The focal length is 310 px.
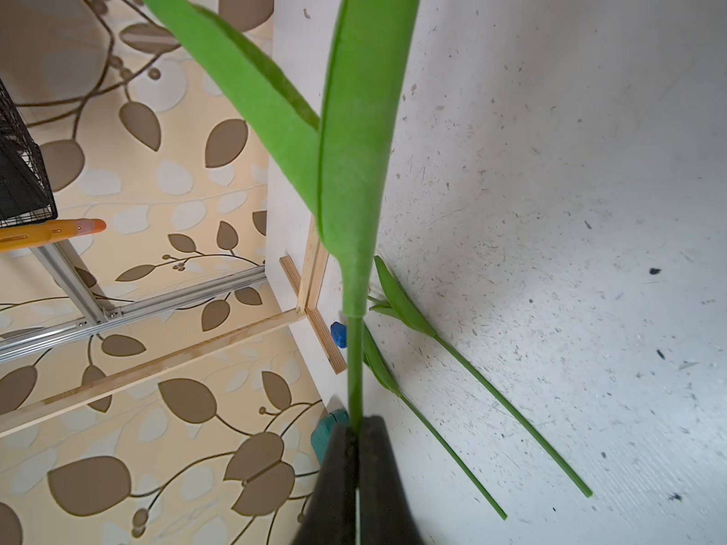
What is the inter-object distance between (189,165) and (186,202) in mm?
86

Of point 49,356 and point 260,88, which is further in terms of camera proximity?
point 49,356

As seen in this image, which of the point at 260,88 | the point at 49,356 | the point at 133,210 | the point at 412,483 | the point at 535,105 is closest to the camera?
the point at 260,88

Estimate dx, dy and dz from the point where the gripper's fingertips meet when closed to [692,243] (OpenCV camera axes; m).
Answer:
(0.169, -0.062, 0.063)

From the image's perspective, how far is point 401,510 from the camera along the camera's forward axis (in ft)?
0.212

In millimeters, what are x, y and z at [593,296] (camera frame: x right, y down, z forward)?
(148, 14, 203)

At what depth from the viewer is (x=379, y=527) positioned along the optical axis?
0.201 ft

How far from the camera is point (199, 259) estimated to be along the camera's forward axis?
762 mm

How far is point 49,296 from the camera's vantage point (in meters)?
0.633

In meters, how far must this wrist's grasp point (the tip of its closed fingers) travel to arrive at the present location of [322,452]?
0.661

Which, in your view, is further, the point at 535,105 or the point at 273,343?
the point at 273,343

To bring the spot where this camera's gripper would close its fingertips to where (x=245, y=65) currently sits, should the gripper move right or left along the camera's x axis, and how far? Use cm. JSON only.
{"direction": "left", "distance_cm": 2.9}

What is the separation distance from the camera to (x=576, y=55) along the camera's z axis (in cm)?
17.5

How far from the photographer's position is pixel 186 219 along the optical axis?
650 mm

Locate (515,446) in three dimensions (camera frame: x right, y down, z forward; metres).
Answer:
(0.141, 0.151, 0.292)

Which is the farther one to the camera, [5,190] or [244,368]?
[244,368]

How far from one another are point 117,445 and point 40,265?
0.379 meters

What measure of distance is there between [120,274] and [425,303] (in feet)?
2.354

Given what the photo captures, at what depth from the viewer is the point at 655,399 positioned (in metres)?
0.191

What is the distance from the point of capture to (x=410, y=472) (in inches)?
18.80

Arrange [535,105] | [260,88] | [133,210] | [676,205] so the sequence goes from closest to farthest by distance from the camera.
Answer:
1. [260,88]
2. [676,205]
3. [535,105]
4. [133,210]

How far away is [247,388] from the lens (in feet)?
2.536

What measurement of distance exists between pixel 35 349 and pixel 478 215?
39.39 inches

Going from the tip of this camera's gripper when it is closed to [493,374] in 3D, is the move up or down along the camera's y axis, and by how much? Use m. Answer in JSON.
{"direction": "down", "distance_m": 0.039}

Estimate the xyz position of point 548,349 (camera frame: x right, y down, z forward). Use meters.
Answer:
(0.140, 0.054, 0.238)

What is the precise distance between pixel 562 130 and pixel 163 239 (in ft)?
2.423

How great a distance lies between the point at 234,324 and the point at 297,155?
0.861 meters
